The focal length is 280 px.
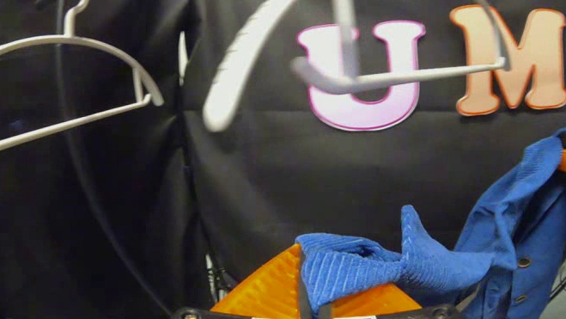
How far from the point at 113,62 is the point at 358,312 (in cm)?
64.3

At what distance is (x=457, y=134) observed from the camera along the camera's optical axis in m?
0.569

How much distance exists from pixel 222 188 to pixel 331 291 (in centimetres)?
72.5

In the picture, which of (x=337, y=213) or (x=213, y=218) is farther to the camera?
(x=213, y=218)

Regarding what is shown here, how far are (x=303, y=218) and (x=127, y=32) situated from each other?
70.3 centimetres

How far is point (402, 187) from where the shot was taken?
650 millimetres

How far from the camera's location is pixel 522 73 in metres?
0.440

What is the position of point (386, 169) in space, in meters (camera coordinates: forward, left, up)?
(0.648, -0.254, -0.035)

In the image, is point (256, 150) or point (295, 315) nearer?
point (295, 315)

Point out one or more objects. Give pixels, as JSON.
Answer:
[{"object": "bare white hanger", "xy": [346, 21]}, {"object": "blue ribbed garment", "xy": [445, 270]}]

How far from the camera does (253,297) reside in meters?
0.094

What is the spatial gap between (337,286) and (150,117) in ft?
2.236

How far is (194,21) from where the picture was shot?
2.201ft

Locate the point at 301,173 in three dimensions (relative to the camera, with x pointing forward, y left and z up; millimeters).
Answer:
(714, -46, -41)

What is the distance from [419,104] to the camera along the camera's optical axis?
22.85 inches

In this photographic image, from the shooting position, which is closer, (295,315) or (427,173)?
(295,315)

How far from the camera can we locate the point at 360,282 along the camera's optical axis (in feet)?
0.328

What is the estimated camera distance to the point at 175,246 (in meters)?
0.763
